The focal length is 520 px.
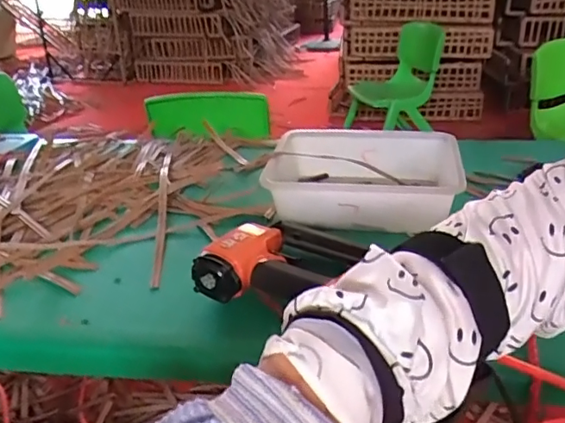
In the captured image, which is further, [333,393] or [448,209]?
[448,209]

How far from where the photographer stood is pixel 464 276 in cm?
25.1

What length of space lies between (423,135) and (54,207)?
60.2cm

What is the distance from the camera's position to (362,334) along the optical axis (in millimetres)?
227

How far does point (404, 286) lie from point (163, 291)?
0.465 m

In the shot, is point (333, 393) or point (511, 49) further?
point (511, 49)

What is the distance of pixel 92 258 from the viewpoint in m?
0.729

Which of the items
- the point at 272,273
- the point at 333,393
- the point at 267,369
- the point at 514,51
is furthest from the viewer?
the point at 514,51

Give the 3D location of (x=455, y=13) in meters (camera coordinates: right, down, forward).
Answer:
(0.688, -0.787, 2.016)

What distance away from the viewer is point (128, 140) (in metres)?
1.130

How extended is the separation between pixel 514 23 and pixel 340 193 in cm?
174.5

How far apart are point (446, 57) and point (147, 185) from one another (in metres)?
1.630

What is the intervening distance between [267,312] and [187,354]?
0.096 metres

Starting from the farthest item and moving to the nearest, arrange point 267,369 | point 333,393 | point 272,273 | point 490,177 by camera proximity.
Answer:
point 490,177 > point 272,273 > point 267,369 > point 333,393

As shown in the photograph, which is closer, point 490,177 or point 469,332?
point 469,332

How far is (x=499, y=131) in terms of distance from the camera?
2.351 m

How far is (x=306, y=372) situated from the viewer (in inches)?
8.43

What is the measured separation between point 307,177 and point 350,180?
0.252ft

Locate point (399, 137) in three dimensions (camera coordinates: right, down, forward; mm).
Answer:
(191, -121, 838)

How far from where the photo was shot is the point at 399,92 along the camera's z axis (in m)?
2.150

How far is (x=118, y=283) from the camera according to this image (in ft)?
2.214

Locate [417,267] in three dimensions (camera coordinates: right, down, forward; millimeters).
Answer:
(66, 28, 256)

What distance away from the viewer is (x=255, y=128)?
128.4 cm
